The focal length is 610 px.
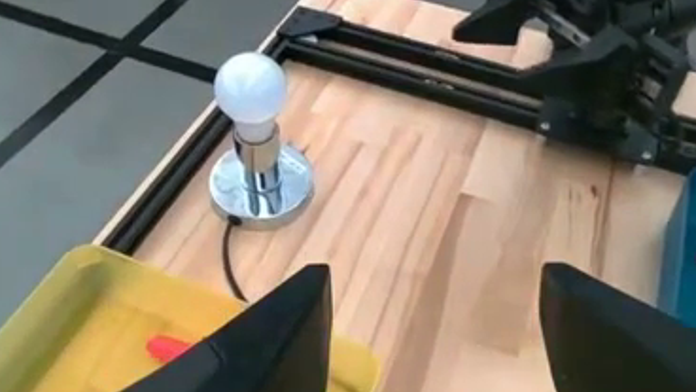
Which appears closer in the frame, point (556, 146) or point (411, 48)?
point (556, 146)

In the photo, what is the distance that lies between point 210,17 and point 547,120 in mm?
1830

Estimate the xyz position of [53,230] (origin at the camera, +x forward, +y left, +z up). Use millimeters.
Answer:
(1602, 747, -86)

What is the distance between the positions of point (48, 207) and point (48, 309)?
130.8 cm

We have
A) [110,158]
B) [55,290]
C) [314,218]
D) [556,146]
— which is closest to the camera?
[55,290]

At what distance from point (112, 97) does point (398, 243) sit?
5.265 feet

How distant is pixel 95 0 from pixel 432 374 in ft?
7.262

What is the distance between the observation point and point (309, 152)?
632 mm

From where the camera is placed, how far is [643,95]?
0.414 m

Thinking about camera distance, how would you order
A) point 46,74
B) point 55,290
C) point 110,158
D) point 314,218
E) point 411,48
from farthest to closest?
point 46,74 > point 110,158 > point 411,48 > point 314,218 > point 55,290

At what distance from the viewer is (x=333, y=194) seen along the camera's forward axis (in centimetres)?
59.7

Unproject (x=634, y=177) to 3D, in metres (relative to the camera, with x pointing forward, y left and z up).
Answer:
(0.620, -0.299, 0.020)

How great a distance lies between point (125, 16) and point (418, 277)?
2.015 metres

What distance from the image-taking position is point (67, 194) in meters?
1.676

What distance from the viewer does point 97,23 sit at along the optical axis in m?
2.180

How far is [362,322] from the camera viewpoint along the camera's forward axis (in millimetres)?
509

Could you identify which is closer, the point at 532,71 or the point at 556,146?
the point at 532,71

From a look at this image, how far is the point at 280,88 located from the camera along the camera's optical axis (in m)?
0.502

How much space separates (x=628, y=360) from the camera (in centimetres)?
7.4

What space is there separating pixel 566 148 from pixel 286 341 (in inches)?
24.49

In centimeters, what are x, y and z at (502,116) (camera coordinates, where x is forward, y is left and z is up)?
(66.6, -17.0, 8.8)

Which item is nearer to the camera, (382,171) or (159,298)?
(159,298)

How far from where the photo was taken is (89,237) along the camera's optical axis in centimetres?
159.1
